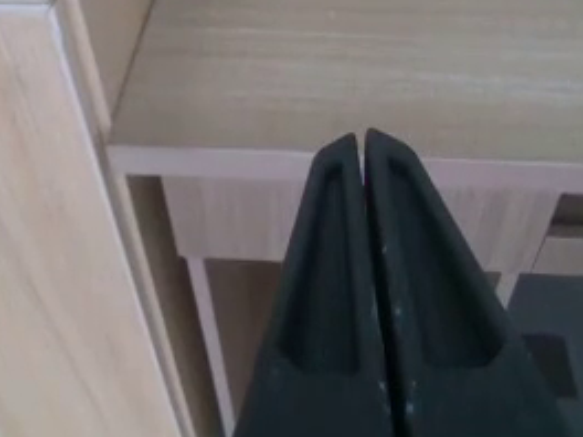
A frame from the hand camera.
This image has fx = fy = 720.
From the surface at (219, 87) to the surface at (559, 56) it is 23.6 cm.
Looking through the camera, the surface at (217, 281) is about 61.4 cm away.
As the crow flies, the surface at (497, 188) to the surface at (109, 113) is 24.8 cm.
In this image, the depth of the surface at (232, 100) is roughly 46.9 cm.
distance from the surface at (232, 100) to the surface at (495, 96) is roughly 17.3 cm
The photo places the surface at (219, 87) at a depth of 47.6 cm.
